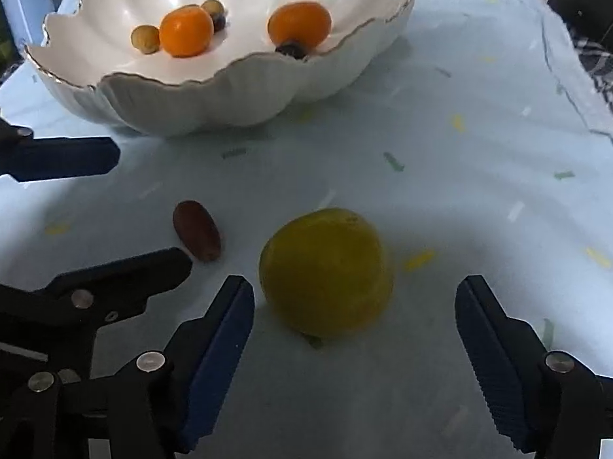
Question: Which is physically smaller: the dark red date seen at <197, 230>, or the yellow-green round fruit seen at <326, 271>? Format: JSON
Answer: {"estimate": "dark red date"}

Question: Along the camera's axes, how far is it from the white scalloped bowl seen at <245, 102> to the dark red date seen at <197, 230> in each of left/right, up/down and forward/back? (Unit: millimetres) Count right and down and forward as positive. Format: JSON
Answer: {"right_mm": -17, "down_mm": 60, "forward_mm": -19}

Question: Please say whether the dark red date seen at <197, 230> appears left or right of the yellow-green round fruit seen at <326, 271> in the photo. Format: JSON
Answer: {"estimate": "left"}

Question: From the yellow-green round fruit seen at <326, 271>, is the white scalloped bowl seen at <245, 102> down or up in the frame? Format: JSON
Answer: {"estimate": "up"}

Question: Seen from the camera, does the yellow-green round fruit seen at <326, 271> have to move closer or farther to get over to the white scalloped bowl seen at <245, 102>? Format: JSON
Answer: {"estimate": "farther"}

